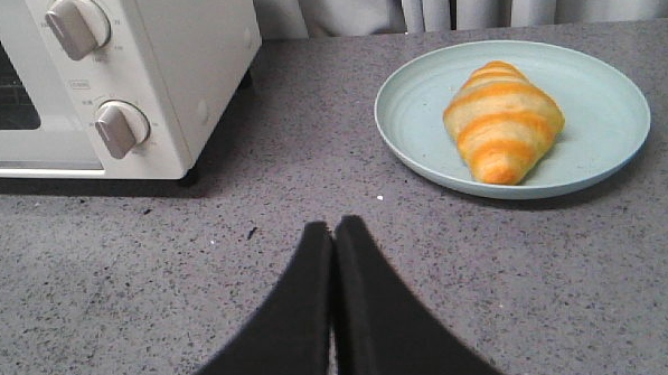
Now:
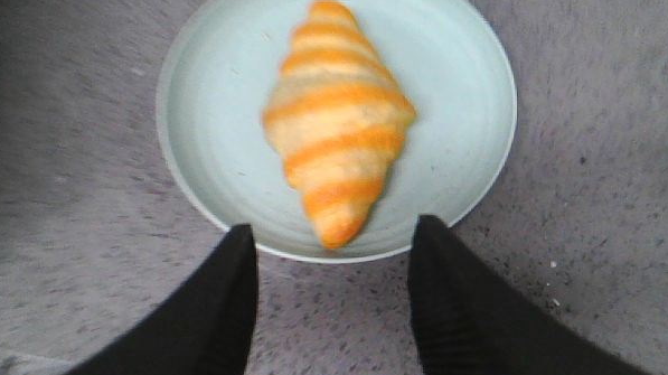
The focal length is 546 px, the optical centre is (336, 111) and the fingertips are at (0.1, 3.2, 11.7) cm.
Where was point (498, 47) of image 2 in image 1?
[636, 91]
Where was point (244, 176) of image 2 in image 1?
[425, 157]
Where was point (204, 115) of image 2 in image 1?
[401, 122]
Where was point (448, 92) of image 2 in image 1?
[594, 123]
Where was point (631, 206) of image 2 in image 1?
out of view
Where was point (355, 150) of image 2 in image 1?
[513, 123]
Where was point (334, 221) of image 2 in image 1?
[493, 167]
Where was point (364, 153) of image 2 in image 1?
[520, 127]
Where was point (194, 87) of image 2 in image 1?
[395, 108]
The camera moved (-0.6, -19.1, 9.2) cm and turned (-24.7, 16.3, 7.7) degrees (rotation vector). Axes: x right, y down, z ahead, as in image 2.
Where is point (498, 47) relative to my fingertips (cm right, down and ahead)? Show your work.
Same point in image 1: (636, 91)
Lens distortion: small
With the camera's turn undone = (636, 91) rotated by (24.7, -16.3, -7.7) degrees = (458, -181)
Parallax in y = -181 - 47 = -228 px
Pixels from centre = -181 - 111 = -292 px
Depth = (focal length × move down - pixels from centre × move ahead) / parallax = (546 × (-19.1) - (-292) × 9.2) / (-228) = (-10428.6 - (-2686.4)) / (-228) = -7742.2 / (-228) = 34.0 cm
Right of the camera = (x - centre x) × depth / focal length = (498 - 336) × 34.0 / 546 = 10.1 cm
Down from the camera = (y - centre y) × depth / focal length = (47 - 111) × 34.0 / 546 = -4.0 cm
Offset = (right, down, depth) - fingertips = (10.1, -4.0, 34.0) - (0.1, 3.2, 11.7) = (10.0, -7.2, 22.3) cm
Would the fingertips close on that exact spot? no
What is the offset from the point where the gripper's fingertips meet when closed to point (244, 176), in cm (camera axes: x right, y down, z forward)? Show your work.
Same point in image 1: (425, 157)
Lens distortion: small
With the camera's turn undone = (425, 157) rotated by (24.7, -16.3, -7.7) degrees = (256, -89)
Parallax in y = -89 - 176 = -265 px
Pixels from centre = -89 - 111 = -200 px
Depth = (focal length × move down - pixels from centre × move ahead) / parallax = (546 × (-19.1) - (-200) × 9.2) / (-265) = (-10428.6 - (-1840)) / (-265) = -8588.6 / (-265) = 32.4 cm
Right of the camera = (x - centre x) × depth / focal length = (244 - 336) × 32.4 / 546 = -5.5 cm
Down from the camera = (y - centre y) × depth / focal length = (176 - 111) × 32.4 / 546 = 3.9 cm
Offset = (right, down, depth) - fingertips = (-5.5, 3.9, 32.4) - (0.1, 3.2, 11.7) = (-5.6, 0.7, 20.7) cm
Would the fingertips close on that exact spot? no
